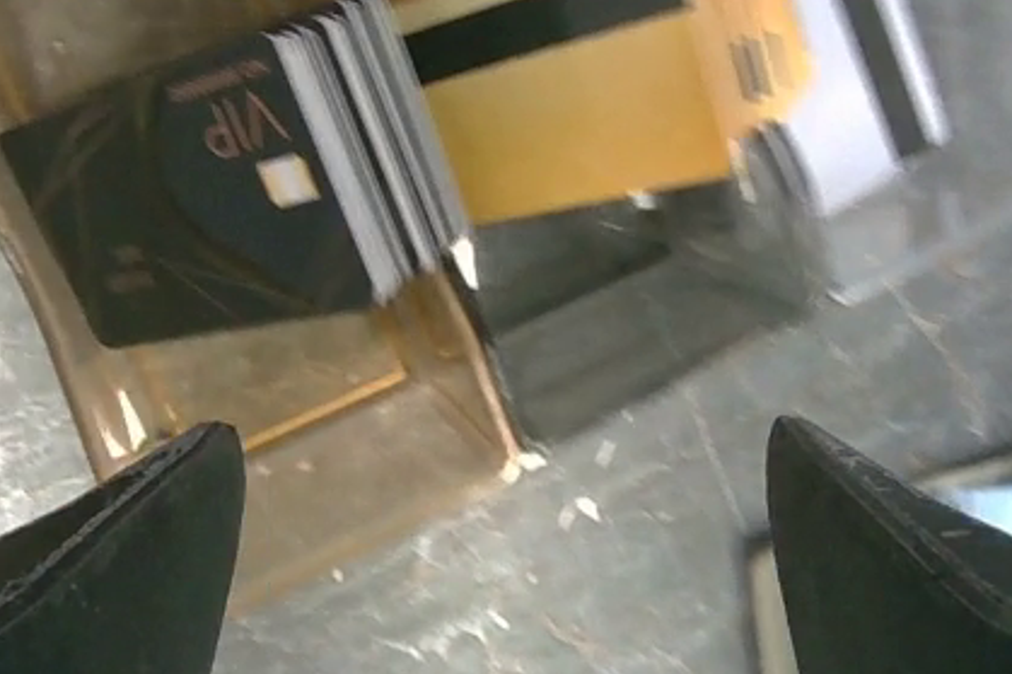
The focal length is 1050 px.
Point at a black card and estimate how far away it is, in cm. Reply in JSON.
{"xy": [167, 172], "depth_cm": 20.9}
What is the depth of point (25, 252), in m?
0.247
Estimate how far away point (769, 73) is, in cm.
22.5
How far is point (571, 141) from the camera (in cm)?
23.0
